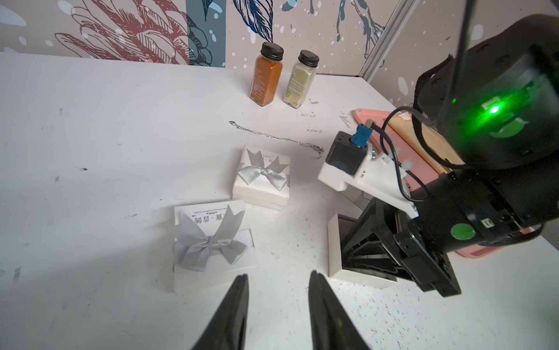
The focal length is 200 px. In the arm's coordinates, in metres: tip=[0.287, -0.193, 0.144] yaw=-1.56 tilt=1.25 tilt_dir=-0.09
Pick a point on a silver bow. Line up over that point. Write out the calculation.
Silver bow: at (195, 247)
Going straight down, the gripper lands at: (237, 327)
Offset right in the picture ~ -0.052 m
Offset up in the picture ~ 0.050 m
Picture right, in the arm's axes = (cos(yaw), sin(yaw)) = (cos(-1.56), sin(-1.56)) = (0.011, -1.000)
Picture up, in the arm's axes = (-sin(yaw), cos(yaw)) = (1.000, 0.011)
Move = offset right * picture right + offset up * picture up = -0.052 * (0.011, -1.000) + 0.050 * (1.000, 0.011) = (0.049, 0.053) m
Target = tip + move = (0.287, -0.193) + (0.049, 0.053) = (0.336, -0.140) m
Distance to move = sqrt(0.049**2 + 0.053**2) = 0.072 m
Lined up to begin with (within 0.02 m)? 0.072 >= 0.02, so no
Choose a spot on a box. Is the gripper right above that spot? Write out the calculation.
Box: at (259, 192)
Going straight down, the gripper lands at: (237, 327)
Offset right in the picture ~ 0.004 m
Offset up in the picture ~ 0.127 m
Picture right, in the arm's axes = (cos(yaw), sin(yaw)) = (cos(-1.56), sin(-1.56)) = (0.011, -1.000)
Picture up, in the arm's axes = (-sin(yaw), cos(yaw)) = (1.000, 0.011)
Move = offset right * picture right + offset up * picture up = 0.004 * (0.011, -1.000) + 0.127 * (1.000, 0.011) = (0.127, -0.003) m
Target = tip + move = (0.287, -0.193) + (0.127, -0.003) = (0.414, -0.196) m
Distance to move = sqrt(0.127**2 + (-0.003)**2) = 0.127 m
Lined up (within 0.02 m)? 0.127 >= 0.02, so no
